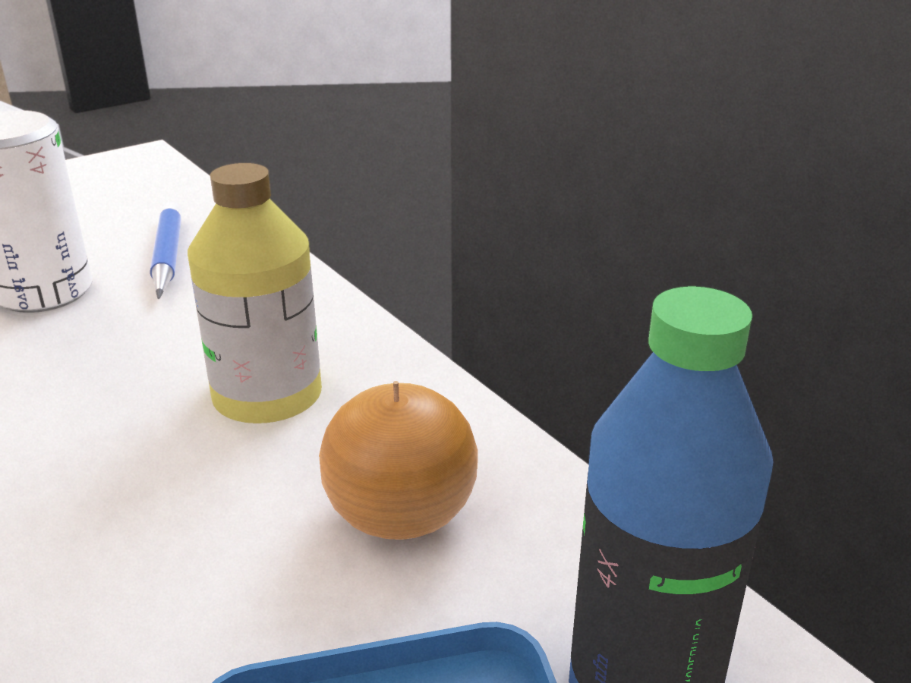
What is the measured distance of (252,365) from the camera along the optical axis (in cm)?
51.9

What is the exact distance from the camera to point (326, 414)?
547mm

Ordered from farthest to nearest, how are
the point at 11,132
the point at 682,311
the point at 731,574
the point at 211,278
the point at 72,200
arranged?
1. the point at 72,200
2. the point at 11,132
3. the point at 211,278
4. the point at 731,574
5. the point at 682,311

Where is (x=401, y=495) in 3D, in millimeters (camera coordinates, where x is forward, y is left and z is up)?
(420, 24, -68)

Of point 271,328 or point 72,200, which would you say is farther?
point 72,200

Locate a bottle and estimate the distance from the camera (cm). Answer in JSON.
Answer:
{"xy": [254, 301], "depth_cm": 49.9}

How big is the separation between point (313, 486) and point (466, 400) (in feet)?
0.367

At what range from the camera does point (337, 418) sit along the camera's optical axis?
1.454ft

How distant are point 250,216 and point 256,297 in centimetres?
4.2

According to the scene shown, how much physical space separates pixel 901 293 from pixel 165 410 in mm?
543

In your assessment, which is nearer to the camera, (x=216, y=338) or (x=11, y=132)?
(x=216, y=338)

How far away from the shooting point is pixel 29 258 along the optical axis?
62.3 cm

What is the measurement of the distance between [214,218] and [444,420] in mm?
169

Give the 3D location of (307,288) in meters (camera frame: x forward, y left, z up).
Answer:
(0.522, 0.081, 0.029)

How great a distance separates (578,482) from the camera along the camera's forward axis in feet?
1.627

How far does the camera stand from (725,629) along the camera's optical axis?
33.5 centimetres

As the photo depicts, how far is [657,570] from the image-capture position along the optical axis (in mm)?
313

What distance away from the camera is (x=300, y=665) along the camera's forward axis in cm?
37.9
